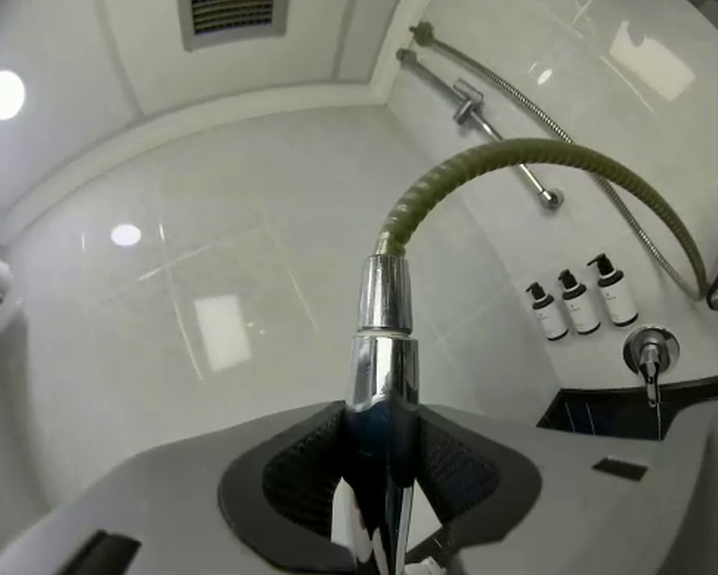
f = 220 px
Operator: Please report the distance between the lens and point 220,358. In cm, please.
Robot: About 36.9 centimeters
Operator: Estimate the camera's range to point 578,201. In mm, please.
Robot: About 349 millimeters
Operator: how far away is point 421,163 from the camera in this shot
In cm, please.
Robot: About 65.4 centimeters
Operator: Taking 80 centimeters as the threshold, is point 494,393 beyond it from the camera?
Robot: No
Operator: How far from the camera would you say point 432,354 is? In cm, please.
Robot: About 46.8 centimeters
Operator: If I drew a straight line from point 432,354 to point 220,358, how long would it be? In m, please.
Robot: About 0.426 meters
